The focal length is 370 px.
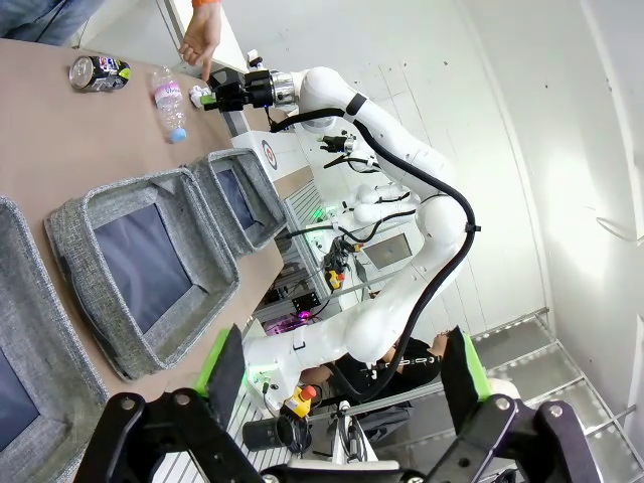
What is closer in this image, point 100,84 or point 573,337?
point 100,84

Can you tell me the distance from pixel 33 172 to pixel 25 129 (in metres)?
0.061

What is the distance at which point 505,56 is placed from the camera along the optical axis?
2.652 m

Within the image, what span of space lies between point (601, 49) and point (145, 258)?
2.268m

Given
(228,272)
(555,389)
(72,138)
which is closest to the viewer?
(72,138)

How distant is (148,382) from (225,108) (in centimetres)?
66.9

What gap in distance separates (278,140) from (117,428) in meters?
2.288

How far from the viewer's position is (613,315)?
2.210 meters

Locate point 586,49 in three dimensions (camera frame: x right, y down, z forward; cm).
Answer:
(152.7, -115.7, 153.8)

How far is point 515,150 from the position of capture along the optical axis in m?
3.242

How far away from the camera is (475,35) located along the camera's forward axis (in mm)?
3041

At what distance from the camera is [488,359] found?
3.626 m

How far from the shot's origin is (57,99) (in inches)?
15.40

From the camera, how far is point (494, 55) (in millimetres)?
2855

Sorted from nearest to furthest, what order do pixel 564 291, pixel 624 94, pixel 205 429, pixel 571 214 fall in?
1. pixel 205 429
2. pixel 624 94
3. pixel 571 214
4. pixel 564 291

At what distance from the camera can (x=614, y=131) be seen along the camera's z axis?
1606 mm

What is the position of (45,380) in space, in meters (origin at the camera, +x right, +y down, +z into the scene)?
(-0.273, 0.131, 0.263)

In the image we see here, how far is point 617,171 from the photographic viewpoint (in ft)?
5.659

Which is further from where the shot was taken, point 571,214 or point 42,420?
point 571,214

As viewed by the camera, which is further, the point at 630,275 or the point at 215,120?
the point at 630,275

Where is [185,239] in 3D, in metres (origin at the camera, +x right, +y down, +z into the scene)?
(-0.242, -0.011, 0.598)

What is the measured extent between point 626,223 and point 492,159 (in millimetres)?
1759

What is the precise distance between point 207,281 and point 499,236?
3.561 metres
